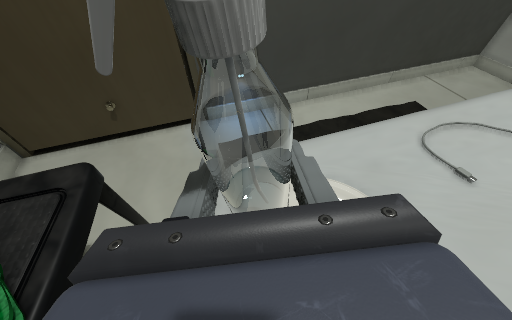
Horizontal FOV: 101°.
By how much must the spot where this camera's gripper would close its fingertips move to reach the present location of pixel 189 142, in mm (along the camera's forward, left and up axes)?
(906, 335, 86)

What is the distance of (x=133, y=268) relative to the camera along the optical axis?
6.2 cm

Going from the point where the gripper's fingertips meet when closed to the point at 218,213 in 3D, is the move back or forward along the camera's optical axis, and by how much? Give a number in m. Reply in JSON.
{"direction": "forward", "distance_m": 0.118}

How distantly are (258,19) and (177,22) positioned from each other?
23mm

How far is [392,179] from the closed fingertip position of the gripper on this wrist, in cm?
25.7

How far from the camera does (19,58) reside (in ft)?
2.462

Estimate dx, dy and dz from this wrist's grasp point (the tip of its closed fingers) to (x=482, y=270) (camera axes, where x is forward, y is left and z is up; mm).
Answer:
(69, -253, -125)

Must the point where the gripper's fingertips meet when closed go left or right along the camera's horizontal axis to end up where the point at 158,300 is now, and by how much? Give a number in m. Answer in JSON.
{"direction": "left", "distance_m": 0.021}

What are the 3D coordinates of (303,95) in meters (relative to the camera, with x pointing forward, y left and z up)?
(1.267, -0.286, 0.388)

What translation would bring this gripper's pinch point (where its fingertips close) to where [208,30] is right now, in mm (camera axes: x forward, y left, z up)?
(-106, 10, 33)

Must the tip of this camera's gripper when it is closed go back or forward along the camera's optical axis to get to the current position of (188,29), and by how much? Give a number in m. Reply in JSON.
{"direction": "back", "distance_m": 0.105}

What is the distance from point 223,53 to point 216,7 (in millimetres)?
12

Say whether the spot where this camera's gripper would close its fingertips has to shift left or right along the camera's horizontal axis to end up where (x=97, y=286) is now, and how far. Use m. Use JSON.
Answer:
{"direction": "left", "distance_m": 0.041}

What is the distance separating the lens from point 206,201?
113 mm

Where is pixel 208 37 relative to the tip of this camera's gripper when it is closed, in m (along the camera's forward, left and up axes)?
(-0.104, 0.010, 0.032)

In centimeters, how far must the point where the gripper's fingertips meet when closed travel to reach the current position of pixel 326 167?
20.0

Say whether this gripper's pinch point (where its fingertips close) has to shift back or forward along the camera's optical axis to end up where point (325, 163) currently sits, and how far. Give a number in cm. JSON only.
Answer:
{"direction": "forward", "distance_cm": 17.1}

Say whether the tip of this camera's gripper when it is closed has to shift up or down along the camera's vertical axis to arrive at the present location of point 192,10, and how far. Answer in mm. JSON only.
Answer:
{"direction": "up", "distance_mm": 36}

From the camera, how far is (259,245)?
0.064m

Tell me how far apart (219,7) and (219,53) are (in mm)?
12
